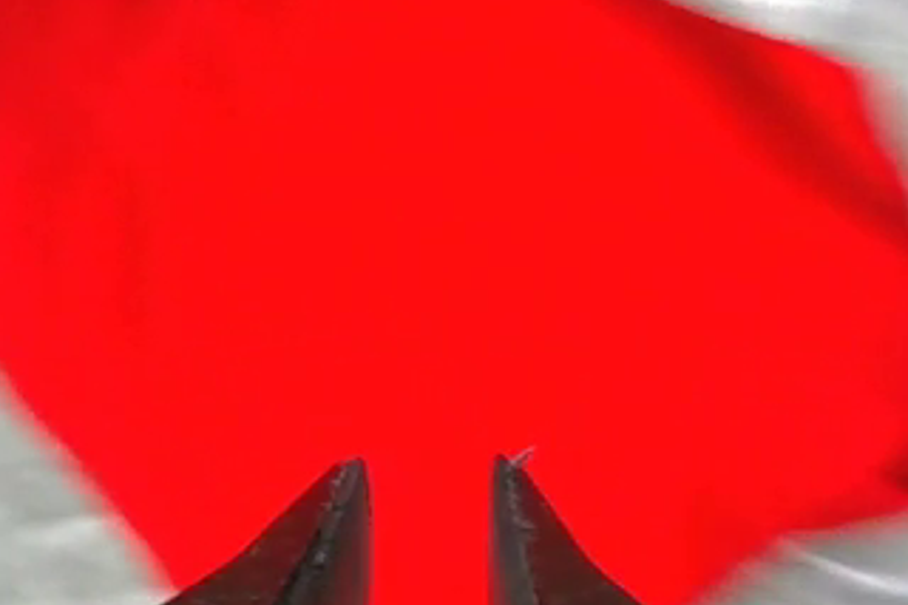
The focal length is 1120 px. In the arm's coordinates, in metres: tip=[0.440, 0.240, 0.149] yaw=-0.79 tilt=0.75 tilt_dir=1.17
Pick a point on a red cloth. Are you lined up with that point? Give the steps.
Red cloth: pixel (288, 157)
Going straight down, the gripper lands at: (617, 344)
Error right in the picture ≈ -0.084 m
Error up in the picture ≈ 0.041 m
Picture right, in the arm's axes = (cos(yaw), sin(yaw)) = (cos(-0.79), sin(-0.79)) = (0.704, -0.710)
Picture up, in the arm's axes = (-sin(yaw), cos(yaw)) = (0.710, 0.704)
Move = error right * picture right + error up * picture up = -0.084 * (0.704, -0.710) + 0.041 * (0.710, 0.704) = (-0.030, 0.089) m
Goal = tip + move = (0.440, 0.240) + (-0.030, 0.089) = (0.410, 0.329) m
Distance to move = sqrt((-0.030)^2 + 0.089^2) = 0.094 m
Lined up (within 0.02 m)? 0.094 >= 0.02, so no
